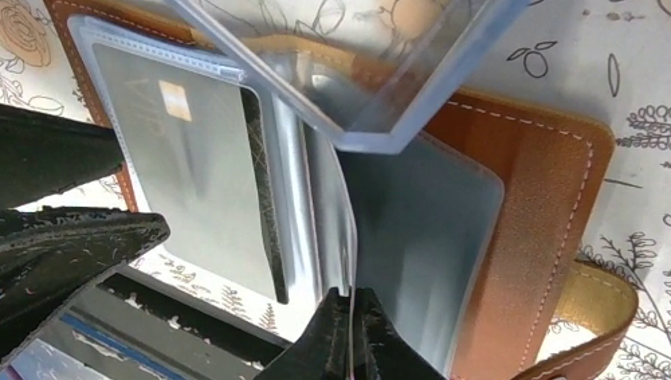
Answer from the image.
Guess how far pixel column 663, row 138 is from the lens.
111 millimetres

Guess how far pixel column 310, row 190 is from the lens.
167 millimetres

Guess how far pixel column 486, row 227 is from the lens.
145 millimetres

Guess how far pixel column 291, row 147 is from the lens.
159 millimetres

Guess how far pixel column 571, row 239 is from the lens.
134 millimetres

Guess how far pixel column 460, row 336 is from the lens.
175 millimetres

